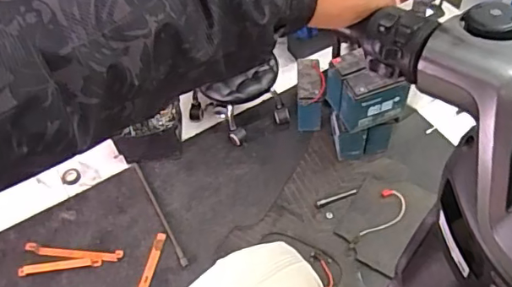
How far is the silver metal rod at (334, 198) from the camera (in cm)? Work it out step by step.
Edges: (315, 205), (357, 189)
Actual size: about 13.7 cm
Size in the image = sqrt((357 - 315)^2 + (205 - 189)^2) = 45 px
Focal length: about 520 px
Distance from the camera = focal length * actual size / size in the image = 520 * 13.7 / 45 = 158.3 cm
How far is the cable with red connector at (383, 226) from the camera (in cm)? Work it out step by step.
Edges: (387, 188), (351, 247)
Actual size: about 19.9 cm
Size in the image = sqrt((387 - 351)^2 + (247 - 188)^2) = 69 px
Distance from the camera = focal length * actual size / size in the image = 520 * 19.9 / 69 = 150.0 cm
